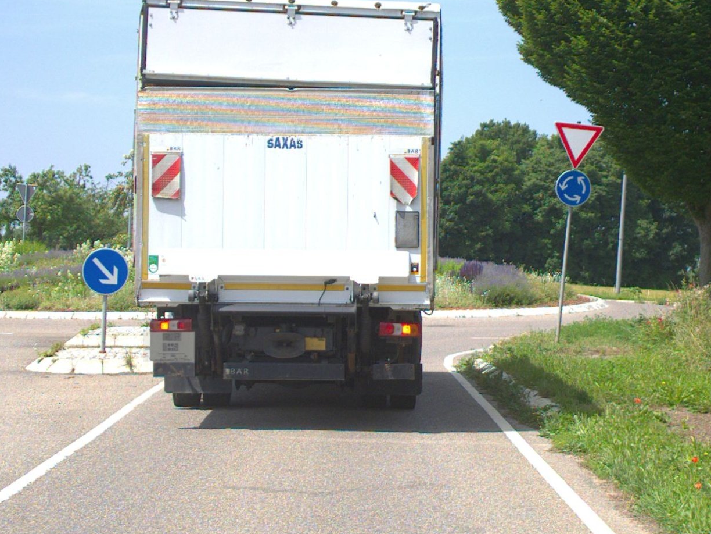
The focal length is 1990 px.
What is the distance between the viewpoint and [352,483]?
13.1 meters

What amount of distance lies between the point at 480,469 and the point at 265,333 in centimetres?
322

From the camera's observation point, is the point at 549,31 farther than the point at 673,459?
Yes

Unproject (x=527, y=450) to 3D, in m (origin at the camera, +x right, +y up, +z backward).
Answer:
(1.36, -1.44, -15.71)

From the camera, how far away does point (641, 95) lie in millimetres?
32962

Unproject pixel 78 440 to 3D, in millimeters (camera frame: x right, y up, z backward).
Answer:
(-2200, -1368, -15789)

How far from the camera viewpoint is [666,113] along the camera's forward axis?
33056 millimetres

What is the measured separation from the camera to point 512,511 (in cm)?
1179

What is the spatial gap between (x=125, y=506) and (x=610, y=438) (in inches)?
206

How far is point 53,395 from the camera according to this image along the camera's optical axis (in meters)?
20.7

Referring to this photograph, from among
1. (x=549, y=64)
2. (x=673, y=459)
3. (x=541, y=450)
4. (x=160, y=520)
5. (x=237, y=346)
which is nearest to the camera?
(x=160, y=520)

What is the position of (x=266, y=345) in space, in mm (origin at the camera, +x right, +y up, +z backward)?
(-756, -660, -16858)

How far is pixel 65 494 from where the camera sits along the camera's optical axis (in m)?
12.3

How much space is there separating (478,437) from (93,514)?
5.96 metres

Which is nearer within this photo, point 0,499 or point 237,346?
point 0,499

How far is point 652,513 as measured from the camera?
11.8 meters

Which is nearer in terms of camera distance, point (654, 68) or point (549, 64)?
point (654, 68)

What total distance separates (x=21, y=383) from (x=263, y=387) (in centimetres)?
455

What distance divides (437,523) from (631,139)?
2294 cm

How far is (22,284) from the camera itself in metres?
45.3

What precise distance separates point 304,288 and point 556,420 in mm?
2897

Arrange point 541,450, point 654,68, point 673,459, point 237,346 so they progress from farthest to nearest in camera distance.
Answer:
point 654,68 > point 237,346 > point 541,450 > point 673,459

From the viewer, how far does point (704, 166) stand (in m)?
33.6
